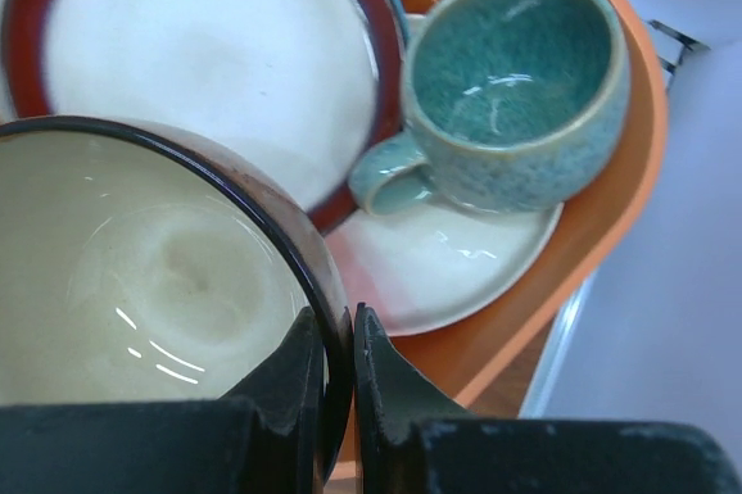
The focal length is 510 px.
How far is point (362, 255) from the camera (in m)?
0.289
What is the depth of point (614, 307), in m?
0.452
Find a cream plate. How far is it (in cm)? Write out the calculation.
Pixel: (431, 263)
Endpoints: (442, 205), (455, 321)
Apparent size = √((455 - 442)² + (321 - 205)²) = 117 px
Actual size ≈ 6.6 cm
Distance = focal length × actual size / apparent size = 510 × 6.6 / 117 = 28.8 cm
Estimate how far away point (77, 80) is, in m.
0.248
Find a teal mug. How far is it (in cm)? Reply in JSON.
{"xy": [517, 66], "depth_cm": 28.5}
